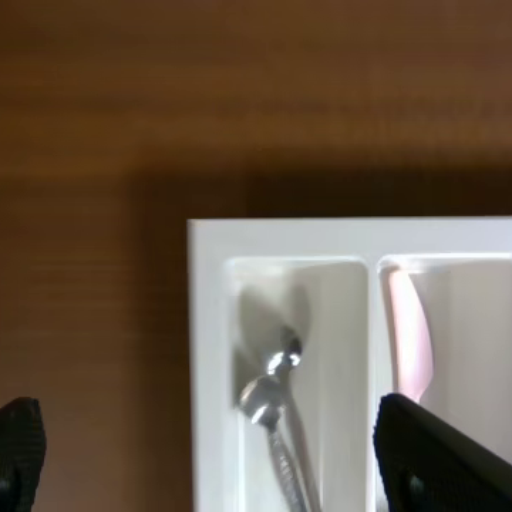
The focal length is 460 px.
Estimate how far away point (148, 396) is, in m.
0.289
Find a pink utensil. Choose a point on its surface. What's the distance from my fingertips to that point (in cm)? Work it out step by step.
Where the fingertips would meet: pixel (209, 420), depth ≈ 9.5 cm
Pink utensil: pixel (410, 342), depth ≈ 28.6 cm
Ahead = object depth − fingertip depth = 28.6 − 9.5 = 19.1 cm
Right of the fingertips ≈ 12.3 cm
Down from the fingertips ≈ 1.9 cm
Total distance = √(ahead² + right² + down²) = √(19.1² + 12.3² + 1.9²) = 22.8 cm
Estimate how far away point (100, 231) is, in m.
0.285
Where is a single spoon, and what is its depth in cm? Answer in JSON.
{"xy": [270, 400], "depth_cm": 28.7}
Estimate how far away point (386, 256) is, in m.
0.240
